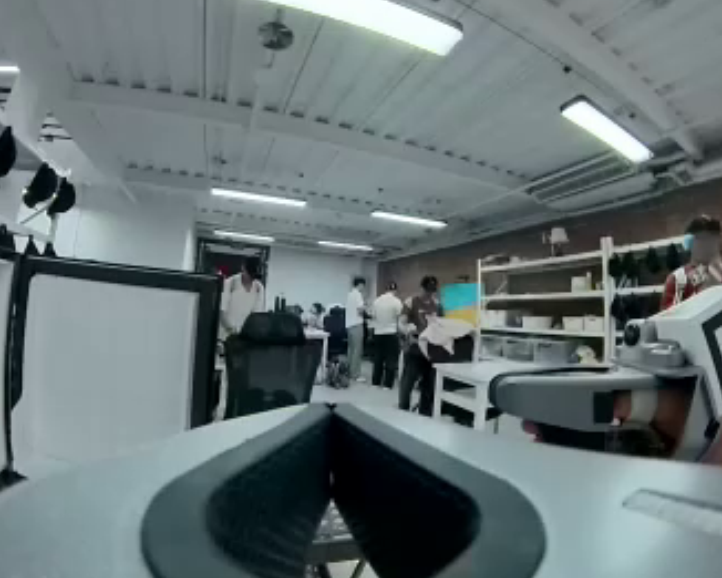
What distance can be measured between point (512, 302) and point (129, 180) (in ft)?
18.595

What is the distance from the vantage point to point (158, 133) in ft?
9.794

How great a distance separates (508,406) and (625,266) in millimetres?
3971

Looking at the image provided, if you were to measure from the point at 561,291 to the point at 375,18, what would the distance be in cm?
400.4

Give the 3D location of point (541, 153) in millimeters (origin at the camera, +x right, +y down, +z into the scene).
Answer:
(2022, -1430, 3297)

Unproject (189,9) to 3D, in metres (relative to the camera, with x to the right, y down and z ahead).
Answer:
(-1.034, -1.696, 1.457)

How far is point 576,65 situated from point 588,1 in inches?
22.76

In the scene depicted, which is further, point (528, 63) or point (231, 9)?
point (528, 63)

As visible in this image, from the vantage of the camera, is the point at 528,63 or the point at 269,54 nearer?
the point at 269,54

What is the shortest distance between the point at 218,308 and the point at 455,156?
140.09 inches

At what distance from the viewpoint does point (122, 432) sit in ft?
1.659

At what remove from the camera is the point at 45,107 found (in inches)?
64.94

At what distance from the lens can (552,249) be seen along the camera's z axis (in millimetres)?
4064

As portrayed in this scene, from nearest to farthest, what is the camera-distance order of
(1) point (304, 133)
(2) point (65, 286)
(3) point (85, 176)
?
(2) point (65, 286) < (1) point (304, 133) < (3) point (85, 176)

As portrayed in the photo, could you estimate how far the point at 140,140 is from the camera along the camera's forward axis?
309.9 centimetres

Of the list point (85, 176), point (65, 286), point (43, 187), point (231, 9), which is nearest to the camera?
point (65, 286)

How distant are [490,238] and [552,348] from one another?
1936 millimetres

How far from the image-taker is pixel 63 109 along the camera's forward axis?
198.2 cm

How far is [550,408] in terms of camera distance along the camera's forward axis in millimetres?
196

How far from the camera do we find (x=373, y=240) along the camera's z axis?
484.4cm

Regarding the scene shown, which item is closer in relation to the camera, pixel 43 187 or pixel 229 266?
pixel 43 187

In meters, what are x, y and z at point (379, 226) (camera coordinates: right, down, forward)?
(0.281, -0.898, 4.803)

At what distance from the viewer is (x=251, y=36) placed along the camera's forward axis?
1741 millimetres
